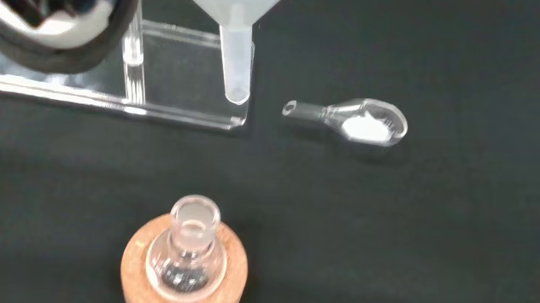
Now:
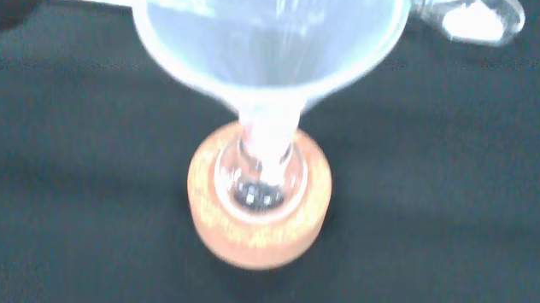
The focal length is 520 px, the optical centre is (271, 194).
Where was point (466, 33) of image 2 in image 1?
[361, 136]
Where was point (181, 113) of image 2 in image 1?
[116, 200]
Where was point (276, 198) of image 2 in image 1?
[200, 281]
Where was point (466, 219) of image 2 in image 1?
[358, 295]
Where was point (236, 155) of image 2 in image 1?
[166, 246]
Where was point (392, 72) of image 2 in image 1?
[300, 166]
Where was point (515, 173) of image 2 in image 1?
[398, 255]
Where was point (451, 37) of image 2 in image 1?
[349, 138]
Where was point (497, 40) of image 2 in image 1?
[386, 141]
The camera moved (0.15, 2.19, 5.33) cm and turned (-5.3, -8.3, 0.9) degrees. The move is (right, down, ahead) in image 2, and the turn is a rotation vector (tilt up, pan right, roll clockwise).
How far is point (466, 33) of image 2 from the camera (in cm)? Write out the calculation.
Match in image 1: (361, 136)
Lens distortion: small
Corrected for the turn = (361, 136) rotated by (5.3, 8.3, -0.9) degrees = (442, 81)
Parallax in y = 81 − 33 = 48 px
Pixels from centre = 81 − 194 = -113 px
Depth = (focal length × move down − pixels from centre × move ahead) / parallax = (520 × 2.19 − (-113) × 5.33) / 48 = (1138.8 − (-602.29)) / 48 = 1741.09 / 48 = 36.3 cm
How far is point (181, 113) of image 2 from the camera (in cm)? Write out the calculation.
Match in image 1: (116, 200)
Lens distortion: small
Corrected for the turn = (116, 200) rotated by (5.3, 8.3, -0.9) degrees = (195, 154)
Parallax in y = 154 − 113 = 41 px
Pixels from centre = 154 − 194 = -40 px
Depth = (focal length × move down − pixels from centre × move ahead) / parallax = (520 × 2.19 − (-40) × 5.33) / 41 = (1138.8 − (-213.2)) / 41 = 1352 / 41 = 33.0 cm
